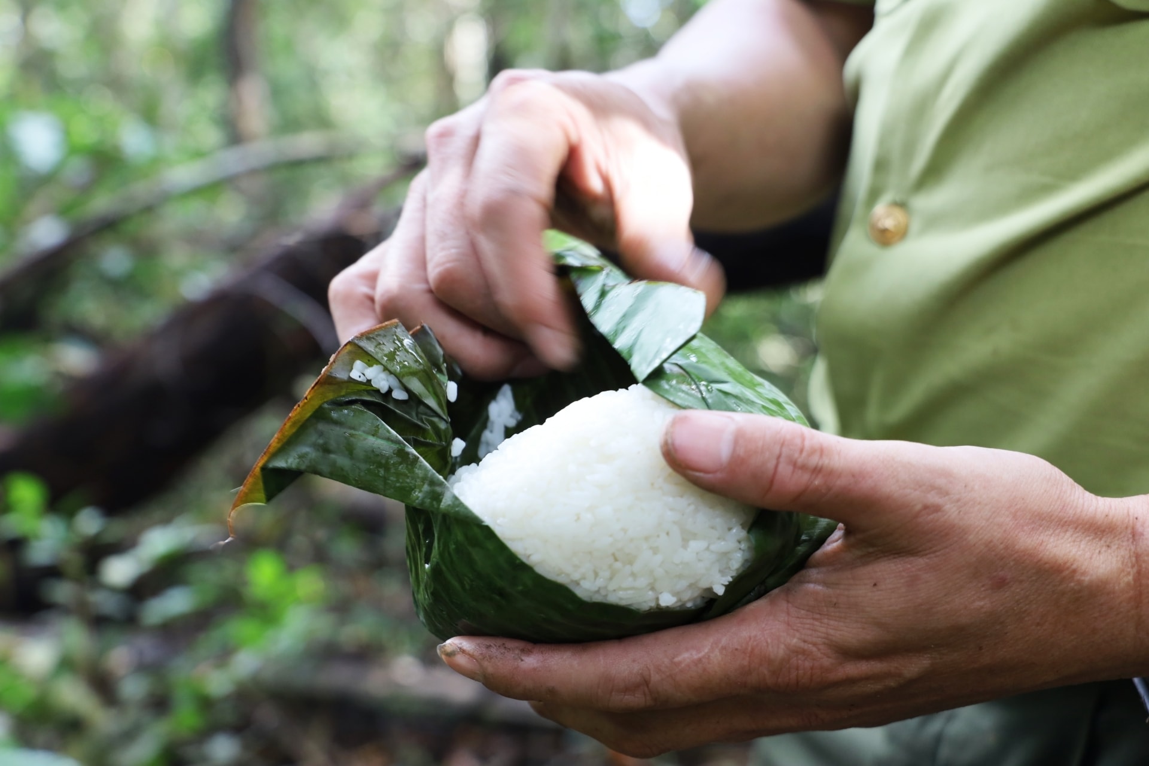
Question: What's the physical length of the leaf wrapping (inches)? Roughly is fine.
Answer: About 6 inches.

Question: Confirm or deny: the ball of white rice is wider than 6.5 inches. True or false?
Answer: False.

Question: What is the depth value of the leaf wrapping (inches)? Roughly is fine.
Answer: About 13 inches.

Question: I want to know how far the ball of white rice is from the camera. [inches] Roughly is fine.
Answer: About 12 inches.

